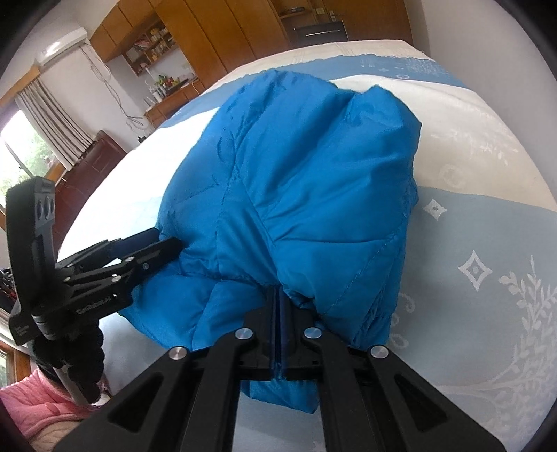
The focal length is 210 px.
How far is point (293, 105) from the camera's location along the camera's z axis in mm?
120

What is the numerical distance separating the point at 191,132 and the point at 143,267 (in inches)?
17.03

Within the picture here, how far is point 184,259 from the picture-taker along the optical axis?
14.7 cm

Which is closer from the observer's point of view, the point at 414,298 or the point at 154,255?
the point at 414,298

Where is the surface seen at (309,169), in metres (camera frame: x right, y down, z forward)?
(0.016, -0.034, 0.106)

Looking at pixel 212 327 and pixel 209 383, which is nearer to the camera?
pixel 209 383

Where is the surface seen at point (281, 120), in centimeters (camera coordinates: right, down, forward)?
(0.2, -7.1, 12.0)

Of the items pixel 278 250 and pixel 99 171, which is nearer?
pixel 278 250

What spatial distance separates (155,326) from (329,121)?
0.173 m

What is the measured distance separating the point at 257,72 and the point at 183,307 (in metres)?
0.809

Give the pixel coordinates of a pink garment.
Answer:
(38, 407)

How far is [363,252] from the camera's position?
3.52 inches

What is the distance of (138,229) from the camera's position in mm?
311

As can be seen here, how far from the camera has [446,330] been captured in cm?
9.4

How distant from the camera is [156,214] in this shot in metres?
0.306

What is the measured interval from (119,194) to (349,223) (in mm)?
621

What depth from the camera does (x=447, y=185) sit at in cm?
14.5

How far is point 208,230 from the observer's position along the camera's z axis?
5.25 inches
